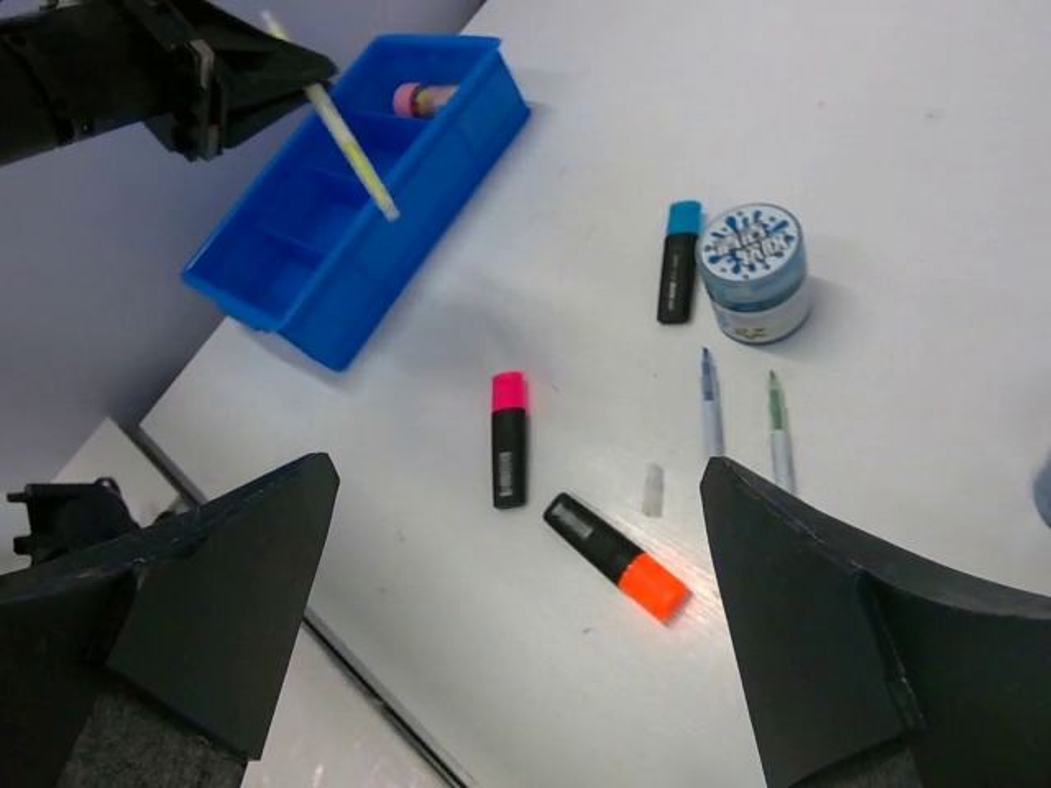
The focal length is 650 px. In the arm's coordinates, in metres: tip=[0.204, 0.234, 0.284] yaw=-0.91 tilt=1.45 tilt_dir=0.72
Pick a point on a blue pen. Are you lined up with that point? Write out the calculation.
Blue pen: pixel (710, 386)
Where the gripper would land if it went straight down: (736, 659)
Offset right in the image ≈ 0.009 m (measured in the arm's xy plane; from this camera angle, the point appears left of the landing spot)
Offset up in the image ≈ 0.170 m
Image right, in the arm's axes = (cos(yaw), sin(yaw)) = (cos(-0.91), sin(-0.91)) = (0.614, -0.790)
Image up, in the arm's axes = (-sin(yaw), cos(yaw)) = (0.790, 0.614)
Move = offset right × image right + offset up × image up = 0.009 × (0.614, -0.790) + 0.170 × (0.790, 0.614) = (0.140, 0.097) m
New position = tip + move = (0.204, 0.234) + (0.140, 0.097) = (0.344, 0.331) m
Distance to move = √(0.140² + 0.097²) = 0.170 m
Lined up (within 0.02 m)? 0.170 ≥ 0.02, so no
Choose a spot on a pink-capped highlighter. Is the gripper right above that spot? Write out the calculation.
Pink-capped highlighter: pixel (509, 384)
Where the gripper would land if it went straight down: (736, 659)
Offset right in the image ≈ -0.134 m
Offset up in the image ≈ 0.201 m
Image right, in the arm's axes = (cos(yaw), sin(yaw)) = (cos(-0.91), sin(-0.91)) = (0.614, -0.790)
Image up, in the arm's axes = (-sin(yaw), cos(yaw)) = (0.790, 0.614)
Move = offset right × image right + offset up × image up = -0.134 × (0.614, -0.790) + 0.201 × (0.790, 0.614) = (0.077, 0.229) m
New position = tip + move = (0.204, 0.234) + (0.077, 0.229) = (0.281, 0.463) m
Distance to move = √(0.077² + 0.229²) = 0.242 m
Lined up (within 0.02 m)? 0.242 ≥ 0.02, so no
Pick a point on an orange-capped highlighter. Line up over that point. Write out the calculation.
Orange-capped highlighter: pixel (636, 573)
Where the gripper would land if it went straight down: (736, 659)
Offset right in the image ≈ -0.048 m
Offset up in the image ≈ 0.049 m
Image right, in the arm's axes = (cos(yaw), sin(yaw)) = (cos(-0.91), sin(-0.91)) = (0.614, -0.790)
Image up, in the arm's axes = (-sin(yaw), cos(yaw)) = (0.790, 0.614)
Move = offset right × image right + offset up × image up = -0.048 × (0.614, -0.790) + 0.049 × (0.790, 0.614) = (0.009, 0.068) m
New position = tip + move = (0.204, 0.234) + (0.009, 0.068) = (0.213, 0.302) m
Distance to move = √(0.009² + 0.068²) = 0.069 m
Already lined up (within 0.02 m)? 0.069 ≥ 0.02, so no
